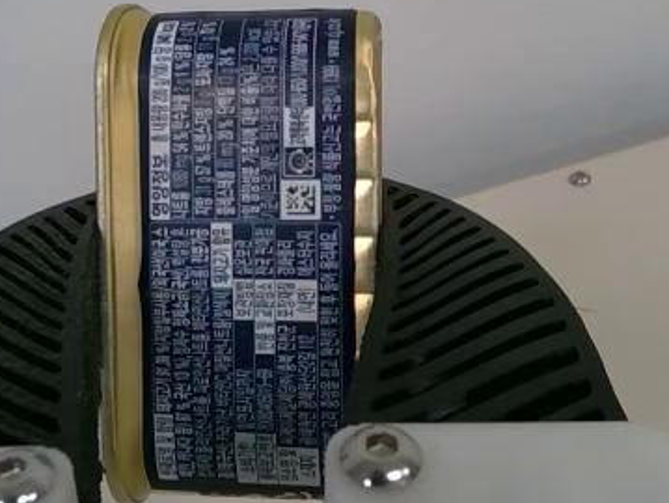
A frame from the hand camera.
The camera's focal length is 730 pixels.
the spot at pixel (x=524, y=394) or the spot at pixel (x=232, y=181) nearer to camera
Answer in a sentence.
The spot at pixel (x=524, y=394) is closer.
Please compute the straight-line distance between the spot at pixel (x=524, y=394) and the spot at pixel (x=282, y=105). Round it. Tell me briefly.
0.05 m
Taking depth into account, what's the distance between the spot at pixel (x=347, y=485) and the spot at pixel (x=41, y=285)? Round it. Tell me briefly.
Roughly 0.06 m in a straight line.
Taking 0.049 m as the threshold, is the spot at pixel (x=51, y=228) beyond it from the camera?
Yep
Is it the spot at pixel (x=347, y=485) or the spot at pixel (x=325, y=302) that's farther from the camera? Answer in a sentence.
The spot at pixel (x=325, y=302), it's more distant.
